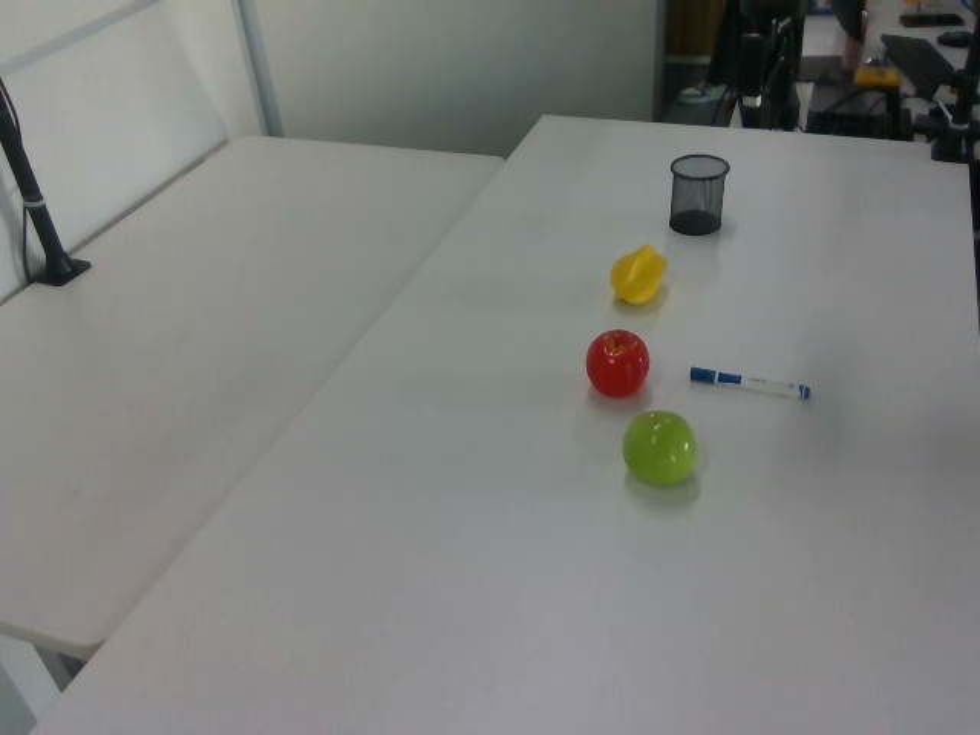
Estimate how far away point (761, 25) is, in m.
0.988
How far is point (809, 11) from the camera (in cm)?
98.5
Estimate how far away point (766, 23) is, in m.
0.984
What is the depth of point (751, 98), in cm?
101.3
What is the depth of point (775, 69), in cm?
100.4
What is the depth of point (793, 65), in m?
1.072
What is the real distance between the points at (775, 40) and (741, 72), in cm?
5.4
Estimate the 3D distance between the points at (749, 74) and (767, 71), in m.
0.019
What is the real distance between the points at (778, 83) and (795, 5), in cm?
12.7
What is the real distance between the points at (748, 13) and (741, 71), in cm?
6.5
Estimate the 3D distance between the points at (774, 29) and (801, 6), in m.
0.034
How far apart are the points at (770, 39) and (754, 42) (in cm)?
2.9
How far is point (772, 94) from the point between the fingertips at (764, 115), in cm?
4.6
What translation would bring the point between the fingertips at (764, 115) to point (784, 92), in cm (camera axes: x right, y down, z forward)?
2.9, -3.2, 1.9
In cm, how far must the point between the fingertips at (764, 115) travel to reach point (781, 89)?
4.7
